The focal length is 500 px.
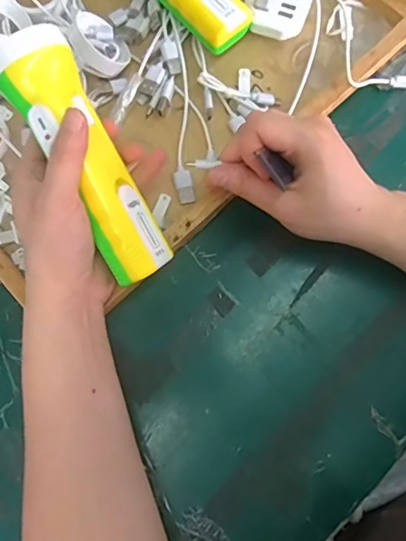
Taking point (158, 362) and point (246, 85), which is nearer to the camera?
point (158, 362)

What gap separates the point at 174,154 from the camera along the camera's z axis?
40.1 centimetres

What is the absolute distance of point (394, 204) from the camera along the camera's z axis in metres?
0.35

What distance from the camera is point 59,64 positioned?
0.30m

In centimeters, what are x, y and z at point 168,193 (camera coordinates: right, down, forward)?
(-2.8, -6.1, 39.3)

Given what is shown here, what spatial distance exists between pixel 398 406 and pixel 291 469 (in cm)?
9.0

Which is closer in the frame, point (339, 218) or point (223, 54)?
point (339, 218)

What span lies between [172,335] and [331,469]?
0.475 feet

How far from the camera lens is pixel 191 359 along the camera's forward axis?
1.240ft

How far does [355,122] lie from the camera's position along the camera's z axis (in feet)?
1.38

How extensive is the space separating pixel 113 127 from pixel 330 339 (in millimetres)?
238

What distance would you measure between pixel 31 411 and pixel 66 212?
0.12 m

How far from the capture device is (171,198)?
0.39 meters

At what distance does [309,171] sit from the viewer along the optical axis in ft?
1.07

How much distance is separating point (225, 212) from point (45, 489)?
0.23m

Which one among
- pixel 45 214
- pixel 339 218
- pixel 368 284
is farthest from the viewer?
pixel 368 284

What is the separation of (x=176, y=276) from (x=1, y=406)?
0.519 ft

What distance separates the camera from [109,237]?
0.31m

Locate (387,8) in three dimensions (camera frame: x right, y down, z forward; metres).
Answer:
(0.155, -0.221, 0.422)

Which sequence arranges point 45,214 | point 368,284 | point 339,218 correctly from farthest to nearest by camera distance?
point 368,284, point 339,218, point 45,214

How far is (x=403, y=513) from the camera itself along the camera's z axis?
1.241ft

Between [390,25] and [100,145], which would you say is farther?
[390,25]

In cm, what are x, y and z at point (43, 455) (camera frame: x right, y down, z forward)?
(-9.3, 10.7, 29.4)
